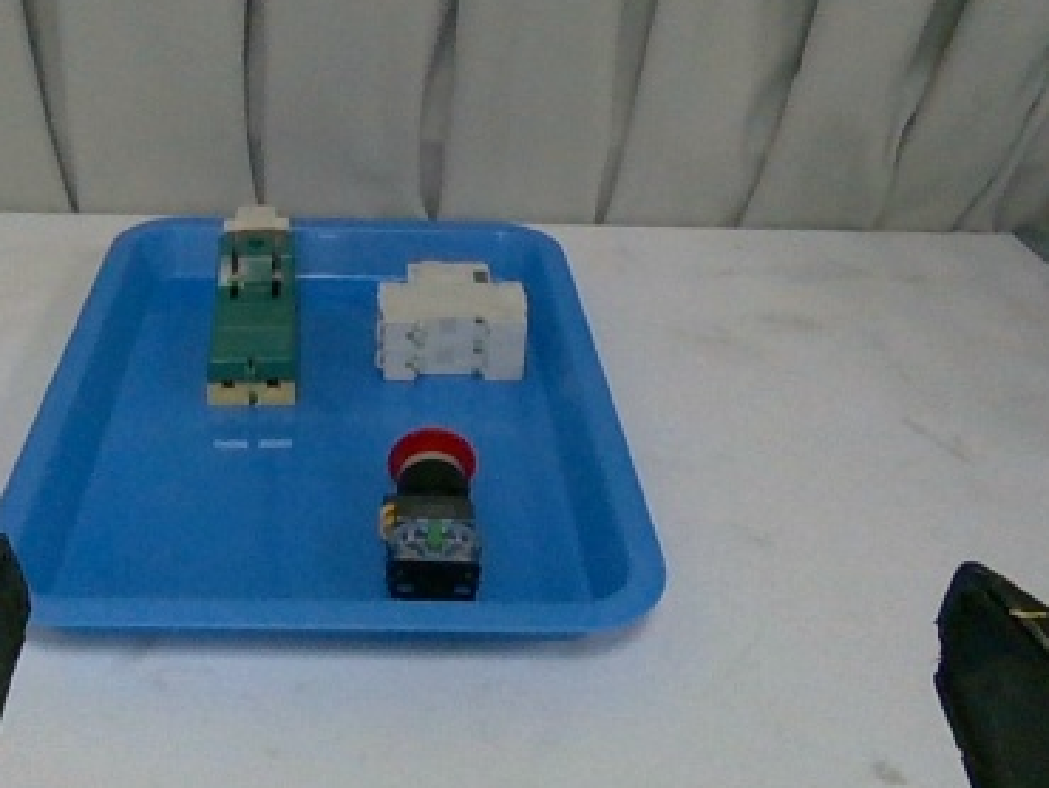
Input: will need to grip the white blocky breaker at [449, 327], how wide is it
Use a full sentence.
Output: To grasp the white blocky breaker at [449, 327], the gripper must open about 0.075 m.
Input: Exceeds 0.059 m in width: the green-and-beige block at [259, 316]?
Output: no
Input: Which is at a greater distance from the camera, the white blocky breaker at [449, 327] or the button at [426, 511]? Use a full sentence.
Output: Between the white blocky breaker at [449, 327] and the button at [426, 511], the one lying at greater depth is the white blocky breaker.
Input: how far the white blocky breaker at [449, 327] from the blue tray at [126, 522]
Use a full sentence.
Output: The distance from the white blocky breaker at [449, 327] to the blue tray at [126, 522] is 0.189 m.
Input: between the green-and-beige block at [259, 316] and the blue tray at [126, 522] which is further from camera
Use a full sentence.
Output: Of the green-and-beige block at [259, 316] and the blue tray at [126, 522], the one with the larger depth is the green-and-beige block.
